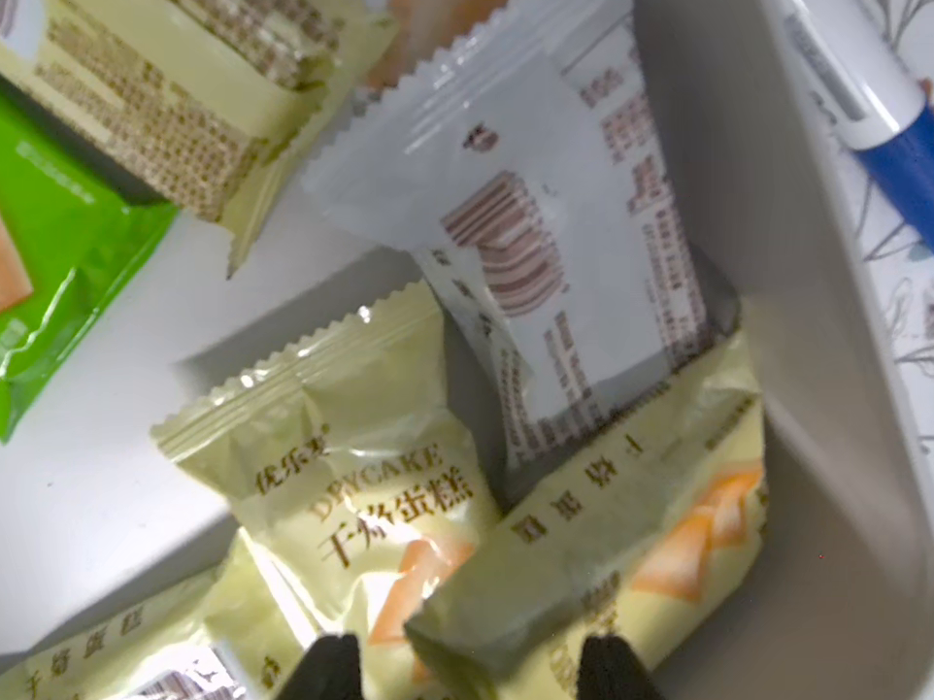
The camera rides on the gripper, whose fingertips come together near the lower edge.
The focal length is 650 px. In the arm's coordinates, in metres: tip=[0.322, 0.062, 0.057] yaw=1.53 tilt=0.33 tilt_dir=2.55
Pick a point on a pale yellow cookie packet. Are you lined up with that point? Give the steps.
Pale yellow cookie packet: at (632, 538)
Going straight down, the gripper lands at: (474, 640)
Offset right in the image ≈ 0.027 m
Offset up in the image ≈ 0.012 m
Image right, in the arm's axes = (cos(yaw), sin(yaw)) = (cos(1.53), sin(1.53)) = (0.041, 0.999)
Image up, in the arm's axes = (-sin(yaw), cos(yaw)) = (-0.999, 0.041)
Move = offset right × image right + offset up × image up = 0.027 × (0.041, 0.999) + 0.012 × (-0.999, 0.041) = (-0.011, 0.027) m
Goal = tip + move = (0.322, 0.062) + (-0.011, 0.027) = (0.311, 0.089) m
Distance to move = √((-0.011)² + 0.027²) = 0.029 m
Lined up (within 0.02 m)? 0.029 ≥ 0.02, so no
